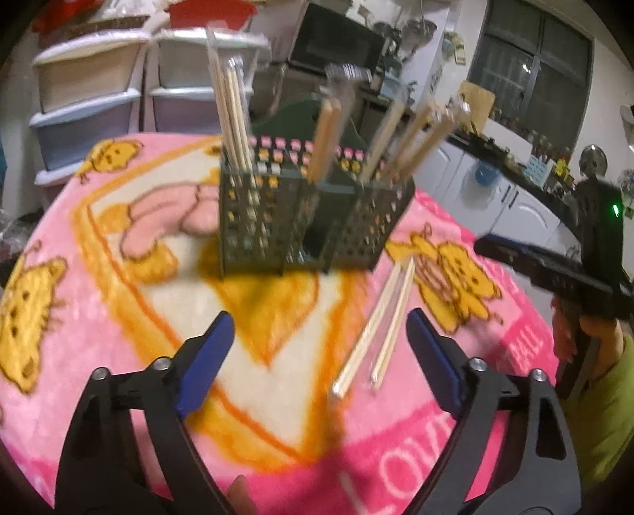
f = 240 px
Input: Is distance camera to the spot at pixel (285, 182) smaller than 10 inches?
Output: Yes.
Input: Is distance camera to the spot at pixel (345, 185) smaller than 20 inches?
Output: Yes.
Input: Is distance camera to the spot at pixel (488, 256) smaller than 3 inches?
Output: No.
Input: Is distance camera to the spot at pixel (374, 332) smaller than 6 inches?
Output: No.
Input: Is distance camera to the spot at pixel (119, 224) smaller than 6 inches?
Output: No.
